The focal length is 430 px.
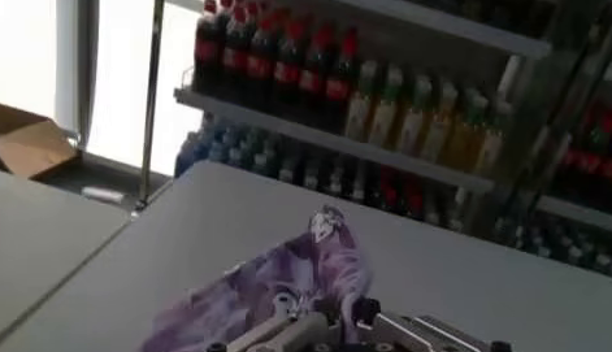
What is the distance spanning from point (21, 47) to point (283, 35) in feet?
4.661

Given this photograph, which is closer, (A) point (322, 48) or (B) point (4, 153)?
(A) point (322, 48)

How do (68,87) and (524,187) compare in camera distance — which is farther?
(68,87)

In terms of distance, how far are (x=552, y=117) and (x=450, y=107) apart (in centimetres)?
24.2

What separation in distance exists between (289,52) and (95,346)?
906 millimetres

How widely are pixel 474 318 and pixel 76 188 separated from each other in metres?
1.903

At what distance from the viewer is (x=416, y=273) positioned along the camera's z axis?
0.530 metres

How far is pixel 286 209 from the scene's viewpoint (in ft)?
1.946

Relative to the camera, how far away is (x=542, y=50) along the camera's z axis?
101.3 cm

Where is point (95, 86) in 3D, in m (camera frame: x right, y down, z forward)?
(-0.910, -0.385, 1.899)

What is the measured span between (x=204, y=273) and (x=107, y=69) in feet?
5.597

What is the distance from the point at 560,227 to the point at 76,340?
53.89 inches

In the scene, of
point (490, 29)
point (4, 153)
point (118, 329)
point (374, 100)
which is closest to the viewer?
point (118, 329)

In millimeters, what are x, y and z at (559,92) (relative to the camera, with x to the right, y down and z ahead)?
(563, -184, 943)

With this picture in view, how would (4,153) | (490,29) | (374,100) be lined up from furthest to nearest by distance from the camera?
(4,153) → (374,100) → (490,29)

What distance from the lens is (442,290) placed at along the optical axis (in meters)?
0.509

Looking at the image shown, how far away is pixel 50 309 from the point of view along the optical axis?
354mm

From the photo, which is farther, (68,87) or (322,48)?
(68,87)

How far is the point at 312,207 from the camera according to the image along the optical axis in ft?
2.026

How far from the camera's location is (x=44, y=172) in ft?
6.208

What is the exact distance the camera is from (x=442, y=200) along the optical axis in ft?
4.361

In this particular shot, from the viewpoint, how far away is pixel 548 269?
2.031 feet

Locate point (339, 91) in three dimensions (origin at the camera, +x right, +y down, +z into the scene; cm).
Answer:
(8.8, -21.7, 112.3)
